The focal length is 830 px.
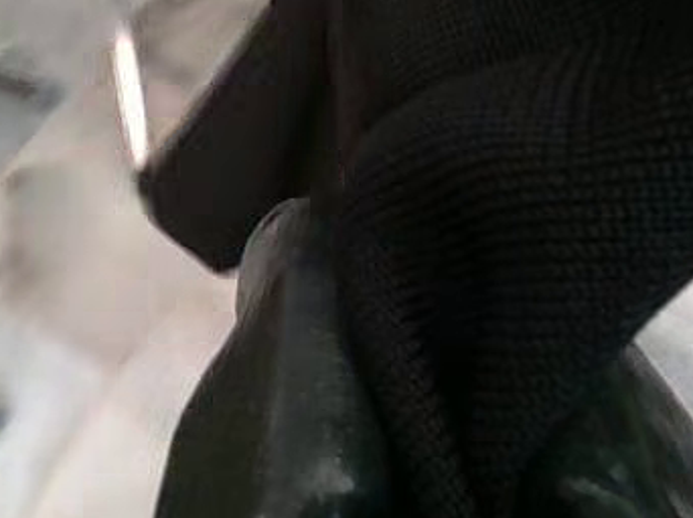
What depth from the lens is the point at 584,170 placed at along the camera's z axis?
5.6 cm

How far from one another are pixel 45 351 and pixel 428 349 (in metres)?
0.896

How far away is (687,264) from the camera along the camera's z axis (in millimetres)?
58

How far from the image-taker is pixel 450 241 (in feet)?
0.199

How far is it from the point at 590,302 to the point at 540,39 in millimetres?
24

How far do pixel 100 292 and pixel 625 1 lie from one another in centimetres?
91.4

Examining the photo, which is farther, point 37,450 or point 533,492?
point 37,450

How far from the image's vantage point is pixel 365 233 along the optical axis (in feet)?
0.215

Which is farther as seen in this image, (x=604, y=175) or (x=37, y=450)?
(x=37, y=450)

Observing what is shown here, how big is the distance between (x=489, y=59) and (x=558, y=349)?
0.027 metres

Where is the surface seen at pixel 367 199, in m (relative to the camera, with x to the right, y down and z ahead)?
(0.002, -0.005, 0.066)

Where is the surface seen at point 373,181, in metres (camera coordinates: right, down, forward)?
(0.002, -0.006, 0.066)

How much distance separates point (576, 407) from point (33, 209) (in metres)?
1.016

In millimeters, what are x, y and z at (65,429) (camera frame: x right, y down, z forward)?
(-283, 171, 848)

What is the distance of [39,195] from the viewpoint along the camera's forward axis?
1005mm

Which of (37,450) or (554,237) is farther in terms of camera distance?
(37,450)

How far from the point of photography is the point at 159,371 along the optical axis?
2.869ft

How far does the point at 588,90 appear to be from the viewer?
0.058m

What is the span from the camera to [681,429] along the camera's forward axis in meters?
0.062

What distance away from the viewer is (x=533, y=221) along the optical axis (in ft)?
0.187

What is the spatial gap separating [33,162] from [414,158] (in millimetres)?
1059
